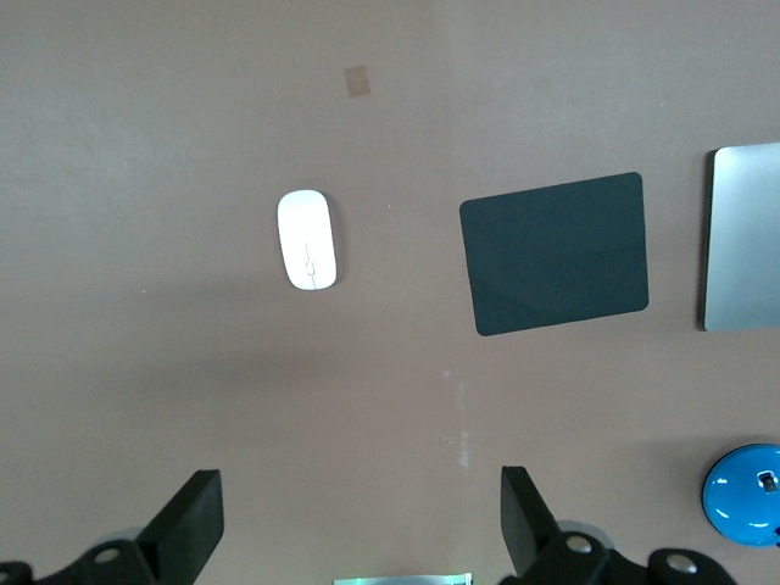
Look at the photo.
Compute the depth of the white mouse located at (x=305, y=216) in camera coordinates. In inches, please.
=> About 20.7 in from the camera.
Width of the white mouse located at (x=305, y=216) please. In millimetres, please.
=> About 60 mm, judging by the image.
